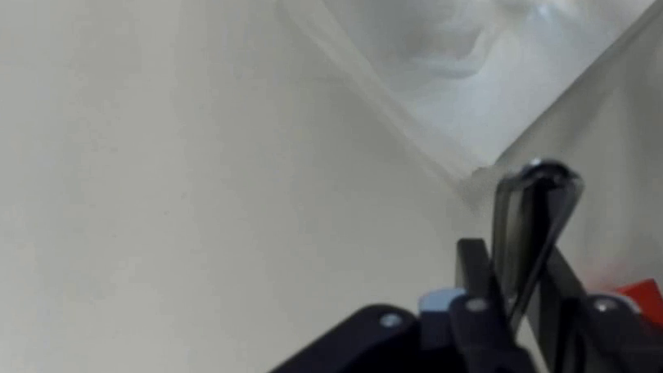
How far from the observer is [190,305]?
290mm

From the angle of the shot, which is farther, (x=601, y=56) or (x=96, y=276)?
(x=601, y=56)

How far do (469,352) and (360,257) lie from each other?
19.8cm

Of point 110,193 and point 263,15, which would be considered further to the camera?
point 263,15

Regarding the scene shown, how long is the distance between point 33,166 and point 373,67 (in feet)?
0.57

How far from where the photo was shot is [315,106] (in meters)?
0.32

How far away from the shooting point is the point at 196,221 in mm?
301

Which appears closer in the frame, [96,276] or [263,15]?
[96,276]

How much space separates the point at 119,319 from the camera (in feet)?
0.94

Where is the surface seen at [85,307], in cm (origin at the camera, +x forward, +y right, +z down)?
(28.8, -11.2, 5.7)

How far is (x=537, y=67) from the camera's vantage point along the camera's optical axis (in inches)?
12.43

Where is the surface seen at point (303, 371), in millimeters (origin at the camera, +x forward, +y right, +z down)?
(104, -5, 32)

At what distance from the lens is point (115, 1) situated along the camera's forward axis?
1.093ft

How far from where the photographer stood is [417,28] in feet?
1.07

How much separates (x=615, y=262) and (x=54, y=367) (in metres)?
0.28

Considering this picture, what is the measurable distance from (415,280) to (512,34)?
0.15 meters

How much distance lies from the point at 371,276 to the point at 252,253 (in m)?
0.06

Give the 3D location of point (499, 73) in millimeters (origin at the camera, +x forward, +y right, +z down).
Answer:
(317, 90, -61)

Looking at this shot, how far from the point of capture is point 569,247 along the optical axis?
0.987ft

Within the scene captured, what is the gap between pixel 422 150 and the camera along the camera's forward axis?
31.4cm

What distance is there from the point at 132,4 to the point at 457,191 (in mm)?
197
